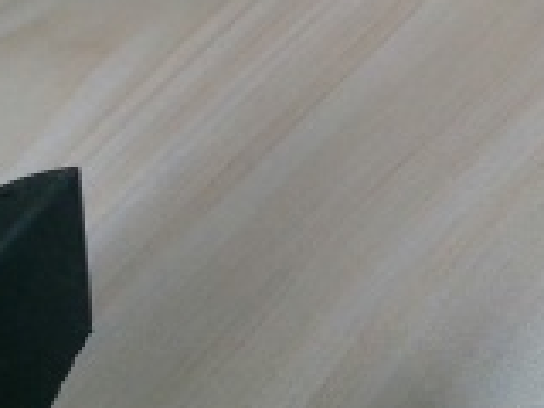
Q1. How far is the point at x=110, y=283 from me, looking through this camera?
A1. 16.2 cm

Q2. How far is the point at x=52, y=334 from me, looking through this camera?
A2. 9.3 cm

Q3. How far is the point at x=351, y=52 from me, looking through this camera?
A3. 18.8 cm

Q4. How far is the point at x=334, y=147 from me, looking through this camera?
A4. 17.6 cm

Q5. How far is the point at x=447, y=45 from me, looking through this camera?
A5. 18.9 cm

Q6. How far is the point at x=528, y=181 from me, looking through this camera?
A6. 17.2 cm

